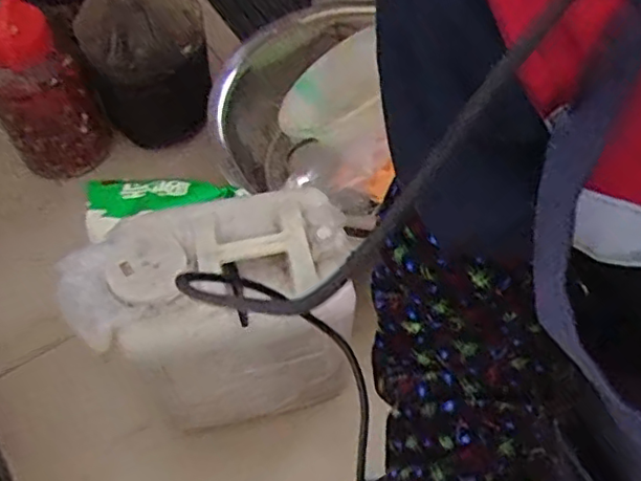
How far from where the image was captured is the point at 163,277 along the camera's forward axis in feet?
2.839

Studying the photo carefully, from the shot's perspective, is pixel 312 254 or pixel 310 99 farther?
pixel 310 99

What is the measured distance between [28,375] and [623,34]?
1238 mm

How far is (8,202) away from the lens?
1397mm

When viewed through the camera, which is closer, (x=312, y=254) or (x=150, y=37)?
(x=312, y=254)

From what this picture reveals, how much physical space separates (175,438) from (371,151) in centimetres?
63.6

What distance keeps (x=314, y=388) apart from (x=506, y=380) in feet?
2.566

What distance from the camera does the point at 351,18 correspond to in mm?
1475

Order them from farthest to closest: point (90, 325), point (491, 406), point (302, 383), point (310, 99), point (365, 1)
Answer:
point (365, 1) → point (310, 99) → point (302, 383) → point (90, 325) → point (491, 406)

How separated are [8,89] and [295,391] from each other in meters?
0.779

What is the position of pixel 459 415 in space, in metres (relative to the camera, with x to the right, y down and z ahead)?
(0.070, 0.089, 0.330)

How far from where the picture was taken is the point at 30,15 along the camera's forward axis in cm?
125.3

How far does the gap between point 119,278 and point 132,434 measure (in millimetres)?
403

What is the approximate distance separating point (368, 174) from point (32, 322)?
696mm

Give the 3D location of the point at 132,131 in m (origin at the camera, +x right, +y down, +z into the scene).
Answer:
(-0.412, -0.239, 1.460)

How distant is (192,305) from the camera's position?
0.856m

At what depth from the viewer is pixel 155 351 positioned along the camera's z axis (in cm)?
88.3

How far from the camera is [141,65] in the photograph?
128.1 centimetres

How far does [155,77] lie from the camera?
1349 millimetres

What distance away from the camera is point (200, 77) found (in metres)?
1.457

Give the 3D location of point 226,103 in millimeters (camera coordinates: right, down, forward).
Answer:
(-183, -270, 1299)

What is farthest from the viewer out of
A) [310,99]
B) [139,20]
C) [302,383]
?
[310,99]

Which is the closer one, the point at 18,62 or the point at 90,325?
the point at 90,325
